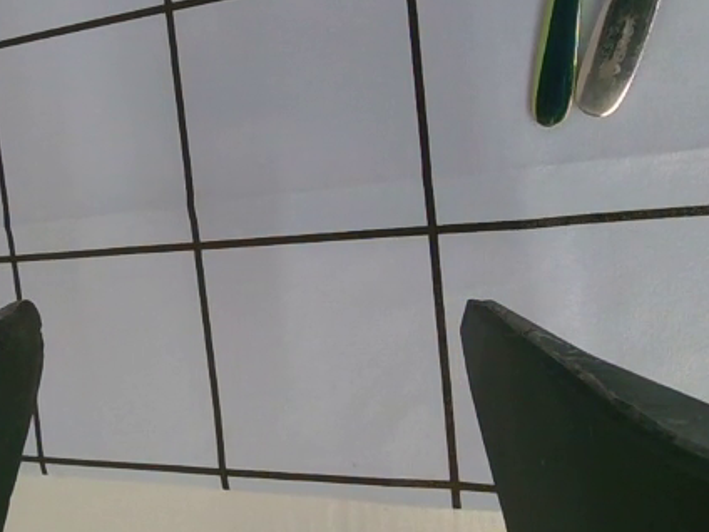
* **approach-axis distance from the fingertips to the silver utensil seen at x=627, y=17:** 87 mm
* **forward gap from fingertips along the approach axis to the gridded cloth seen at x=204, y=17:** 129 mm
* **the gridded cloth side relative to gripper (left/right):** left
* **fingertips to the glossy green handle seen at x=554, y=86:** 118 mm
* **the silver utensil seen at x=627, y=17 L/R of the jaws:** right
